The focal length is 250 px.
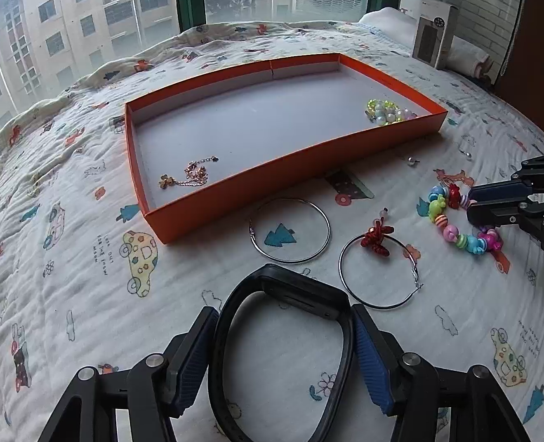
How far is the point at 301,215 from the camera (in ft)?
0.531

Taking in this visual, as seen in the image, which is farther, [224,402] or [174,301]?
[174,301]

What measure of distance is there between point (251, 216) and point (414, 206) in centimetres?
11.8

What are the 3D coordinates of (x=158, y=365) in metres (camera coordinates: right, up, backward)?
(-0.039, -0.048, -0.070)

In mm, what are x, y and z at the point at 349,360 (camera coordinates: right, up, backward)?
(35, -62, -97)

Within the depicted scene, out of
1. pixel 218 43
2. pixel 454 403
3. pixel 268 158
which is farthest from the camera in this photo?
pixel 218 43

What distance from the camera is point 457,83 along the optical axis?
372mm

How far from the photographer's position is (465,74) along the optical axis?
0.412m

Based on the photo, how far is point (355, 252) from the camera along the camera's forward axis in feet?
0.473

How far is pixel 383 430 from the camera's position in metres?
0.081

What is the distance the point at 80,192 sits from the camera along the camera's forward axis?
0.189 m

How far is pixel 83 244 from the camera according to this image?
15.4 cm

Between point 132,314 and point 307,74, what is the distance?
0.347 metres

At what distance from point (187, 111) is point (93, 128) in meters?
0.136

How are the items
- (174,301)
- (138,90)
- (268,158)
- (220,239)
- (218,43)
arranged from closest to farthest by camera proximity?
(174,301)
(220,239)
(268,158)
(138,90)
(218,43)

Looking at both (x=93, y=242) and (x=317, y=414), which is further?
(x=93, y=242)

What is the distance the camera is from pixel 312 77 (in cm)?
30.3

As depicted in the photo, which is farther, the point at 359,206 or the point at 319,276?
the point at 359,206

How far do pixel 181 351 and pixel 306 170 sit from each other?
5.32 inches

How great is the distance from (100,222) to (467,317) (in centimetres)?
26.6

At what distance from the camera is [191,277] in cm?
13.8

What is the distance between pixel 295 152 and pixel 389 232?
7.4 centimetres

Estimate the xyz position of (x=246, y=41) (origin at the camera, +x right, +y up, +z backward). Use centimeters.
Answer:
(-5.7, 37.8, -43.1)
